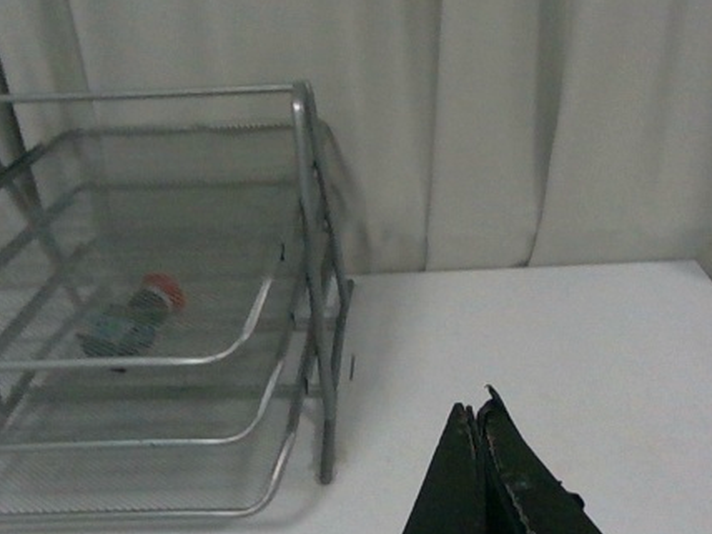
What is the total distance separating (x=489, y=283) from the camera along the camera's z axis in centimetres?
71.9

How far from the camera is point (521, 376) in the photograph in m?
0.59

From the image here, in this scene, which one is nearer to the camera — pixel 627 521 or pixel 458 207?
pixel 627 521

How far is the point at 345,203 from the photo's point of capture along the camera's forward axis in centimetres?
70.0

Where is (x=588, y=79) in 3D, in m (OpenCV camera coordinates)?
(0.214, -0.173, 0.597)

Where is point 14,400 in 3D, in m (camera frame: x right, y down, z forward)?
(-0.298, 0.116, 0.593)

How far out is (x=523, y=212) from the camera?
2.286ft

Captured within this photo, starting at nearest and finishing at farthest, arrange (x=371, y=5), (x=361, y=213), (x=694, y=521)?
(x=694, y=521) → (x=371, y=5) → (x=361, y=213)

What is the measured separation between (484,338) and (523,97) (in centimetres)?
23.4

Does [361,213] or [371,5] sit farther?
[361,213]

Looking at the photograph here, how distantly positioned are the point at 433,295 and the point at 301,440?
235 mm

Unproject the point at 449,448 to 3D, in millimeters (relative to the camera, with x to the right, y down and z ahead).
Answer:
(12, 23, 85)

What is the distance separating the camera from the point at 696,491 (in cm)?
47.0

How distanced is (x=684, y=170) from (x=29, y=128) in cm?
64.7

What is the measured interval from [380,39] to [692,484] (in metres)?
0.45

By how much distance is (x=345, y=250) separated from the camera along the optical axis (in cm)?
73.2

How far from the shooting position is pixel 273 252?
43.5cm

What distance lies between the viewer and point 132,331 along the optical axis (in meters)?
0.48

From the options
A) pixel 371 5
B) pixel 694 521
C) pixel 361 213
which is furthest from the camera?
pixel 361 213

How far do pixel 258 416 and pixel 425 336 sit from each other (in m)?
0.27

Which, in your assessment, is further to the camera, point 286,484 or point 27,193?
point 27,193

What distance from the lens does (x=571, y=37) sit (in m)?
0.58

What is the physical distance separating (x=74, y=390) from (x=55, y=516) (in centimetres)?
15.8
